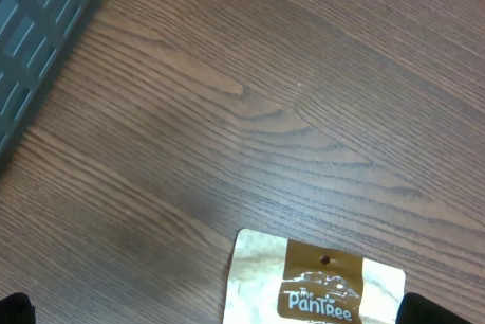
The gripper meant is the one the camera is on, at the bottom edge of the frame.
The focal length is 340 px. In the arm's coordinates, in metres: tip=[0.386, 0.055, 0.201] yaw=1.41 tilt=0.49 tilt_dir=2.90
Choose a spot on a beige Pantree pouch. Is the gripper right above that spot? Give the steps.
Beige Pantree pouch: at (315, 297)
Where the gripper would land: (197, 237)
Offset right in the picture ≈ 0.098 m
Offset up in the picture ≈ -0.046 m
Picture right, in the arm's axes = (cos(yaw), sin(yaw)) = (cos(1.41), sin(1.41)) = (0.160, 0.987)
Picture up, in the arm's axes = (-sin(yaw), cos(yaw)) = (-0.987, 0.160)
Move = offset right × picture right + offset up × picture up = 0.098 × (0.160, 0.987) + (-0.046) × (-0.987, 0.160) = (0.061, 0.089) m
Goal = tip + move = (0.386, 0.055) + (0.061, 0.089) = (0.447, 0.144) m
Length of the move = √(0.061² + 0.089²) = 0.108 m
Lined up (within 0.02 m)? 0.108 ≥ 0.02, so no
